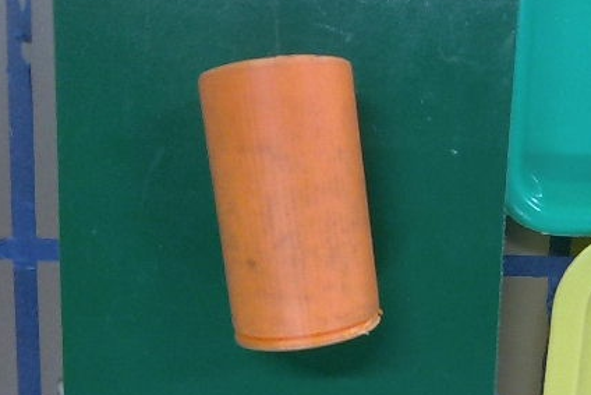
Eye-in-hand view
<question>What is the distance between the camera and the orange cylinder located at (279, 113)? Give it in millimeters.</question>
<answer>173 mm</answer>
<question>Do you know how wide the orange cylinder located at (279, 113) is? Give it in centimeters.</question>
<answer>4 cm</answer>
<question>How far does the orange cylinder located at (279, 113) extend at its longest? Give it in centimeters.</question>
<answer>8 cm</answer>
